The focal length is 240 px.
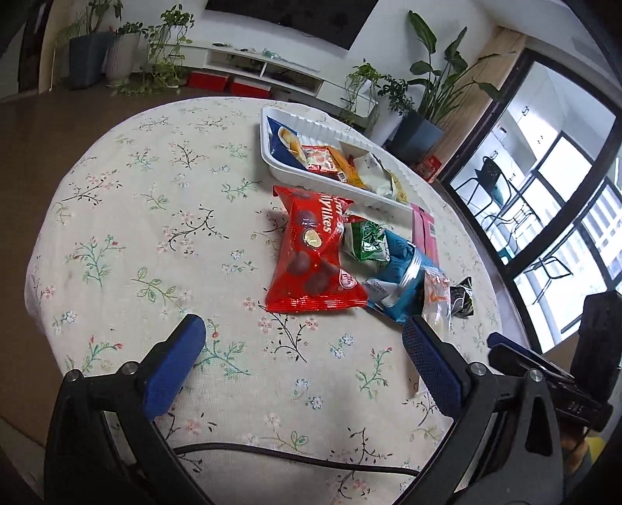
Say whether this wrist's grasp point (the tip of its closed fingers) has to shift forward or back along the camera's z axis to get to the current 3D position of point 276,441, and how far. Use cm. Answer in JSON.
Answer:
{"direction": "back", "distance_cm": 2.2}

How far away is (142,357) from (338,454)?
137mm

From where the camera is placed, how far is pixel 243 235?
0.668 ft

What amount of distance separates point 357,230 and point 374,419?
16.5 centimetres

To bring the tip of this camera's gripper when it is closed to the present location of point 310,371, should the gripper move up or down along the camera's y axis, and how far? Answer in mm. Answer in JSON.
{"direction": "down", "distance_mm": 49}

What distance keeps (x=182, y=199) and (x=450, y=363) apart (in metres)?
0.226

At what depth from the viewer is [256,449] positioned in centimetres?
10.1

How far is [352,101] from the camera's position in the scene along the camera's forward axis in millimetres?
1745

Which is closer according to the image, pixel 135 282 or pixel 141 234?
pixel 135 282

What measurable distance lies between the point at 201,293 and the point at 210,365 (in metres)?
0.051

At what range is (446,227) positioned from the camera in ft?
1.374

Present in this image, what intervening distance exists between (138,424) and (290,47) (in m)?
2.372

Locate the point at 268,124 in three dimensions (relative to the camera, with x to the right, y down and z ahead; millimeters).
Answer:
(-49, -176, 307)

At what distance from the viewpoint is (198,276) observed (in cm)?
16.1

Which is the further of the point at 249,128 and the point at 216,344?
the point at 249,128

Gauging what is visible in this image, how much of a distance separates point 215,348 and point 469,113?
2881 millimetres

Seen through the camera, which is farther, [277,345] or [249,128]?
[249,128]

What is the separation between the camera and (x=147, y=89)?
4.056 ft

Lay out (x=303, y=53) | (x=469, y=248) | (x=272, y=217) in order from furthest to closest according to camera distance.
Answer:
(x=303, y=53) > (x=469, y=248) > (x=272, y=217)

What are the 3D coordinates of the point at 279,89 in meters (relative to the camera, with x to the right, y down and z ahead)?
(-0.207, -1.377, 1.745)

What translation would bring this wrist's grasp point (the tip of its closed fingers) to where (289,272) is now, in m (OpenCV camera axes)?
(-0.009, -0.018, 0.037)

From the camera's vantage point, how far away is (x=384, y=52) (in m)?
1.580

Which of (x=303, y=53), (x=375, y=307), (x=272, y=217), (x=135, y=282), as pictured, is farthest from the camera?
(x=303, y=53)

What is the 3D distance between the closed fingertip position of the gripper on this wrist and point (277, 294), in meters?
0.043

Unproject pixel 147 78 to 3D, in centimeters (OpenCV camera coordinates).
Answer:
(-124.5, -136.7, 125.3)

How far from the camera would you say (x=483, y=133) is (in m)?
1.908

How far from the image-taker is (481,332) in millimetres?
253
